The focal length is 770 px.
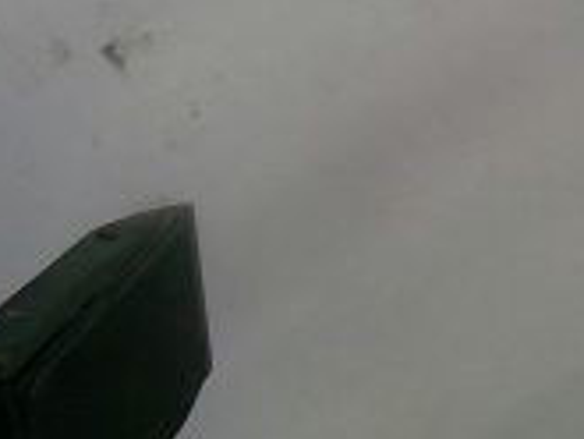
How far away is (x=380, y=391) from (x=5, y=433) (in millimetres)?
162

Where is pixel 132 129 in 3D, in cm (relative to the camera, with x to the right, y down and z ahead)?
(-4.0, -2.4, 21.4)

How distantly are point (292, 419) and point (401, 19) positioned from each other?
115 mm

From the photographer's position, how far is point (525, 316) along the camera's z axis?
0.209 meters

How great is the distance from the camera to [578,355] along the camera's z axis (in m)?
0.209

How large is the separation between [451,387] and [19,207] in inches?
4.99

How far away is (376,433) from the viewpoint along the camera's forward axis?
221mm

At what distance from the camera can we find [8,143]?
21.9cm

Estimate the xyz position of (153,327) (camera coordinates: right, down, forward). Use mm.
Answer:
(-14, 12, 89)

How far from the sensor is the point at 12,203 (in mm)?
222

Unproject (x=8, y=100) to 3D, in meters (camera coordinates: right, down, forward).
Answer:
(-0.072, -0.031, 0.217)

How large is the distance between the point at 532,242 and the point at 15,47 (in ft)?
0.477

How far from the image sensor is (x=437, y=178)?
0.205 m

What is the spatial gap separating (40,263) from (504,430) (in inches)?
5.36

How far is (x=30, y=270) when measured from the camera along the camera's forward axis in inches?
8.85

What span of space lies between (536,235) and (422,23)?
0.214 ft

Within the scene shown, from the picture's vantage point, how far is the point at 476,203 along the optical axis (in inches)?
8.07

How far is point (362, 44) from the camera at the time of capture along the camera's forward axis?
20.1 centimetres
